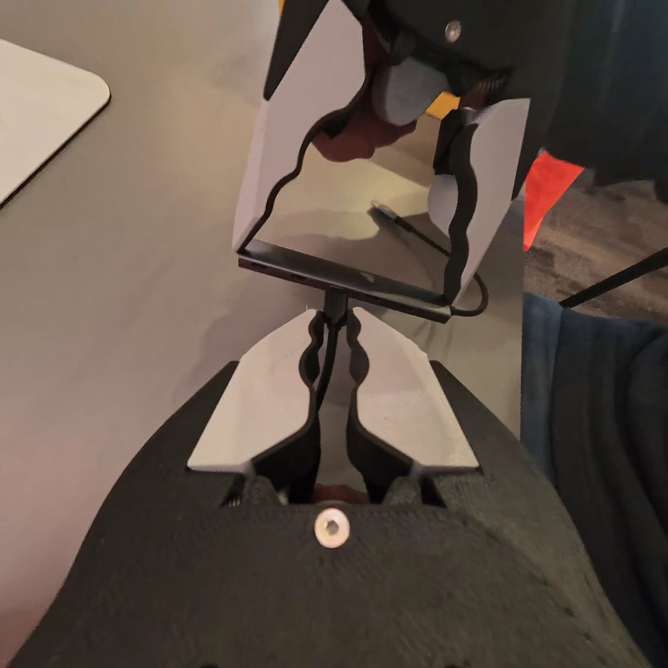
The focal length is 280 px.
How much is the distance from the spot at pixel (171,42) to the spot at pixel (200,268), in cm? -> 28.6 cm
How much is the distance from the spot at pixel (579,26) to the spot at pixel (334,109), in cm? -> 17.4 cm
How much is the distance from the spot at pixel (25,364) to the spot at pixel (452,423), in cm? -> 23.2 cm
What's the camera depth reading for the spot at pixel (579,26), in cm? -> 16.2 cm
